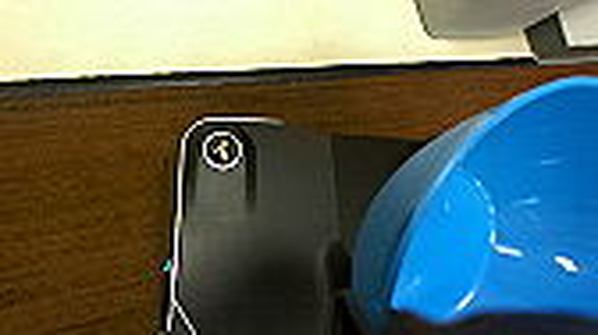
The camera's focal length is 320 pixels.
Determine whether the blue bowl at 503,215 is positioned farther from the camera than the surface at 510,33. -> no
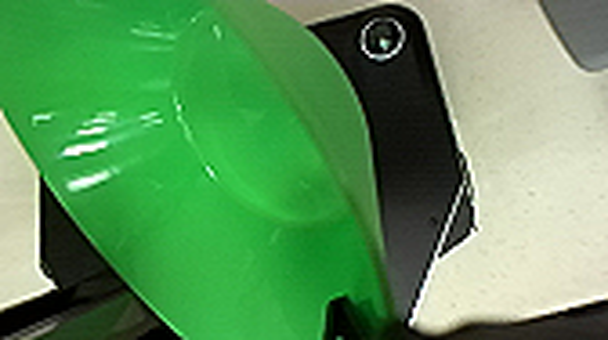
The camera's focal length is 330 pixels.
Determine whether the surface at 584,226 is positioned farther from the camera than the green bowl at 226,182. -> yes
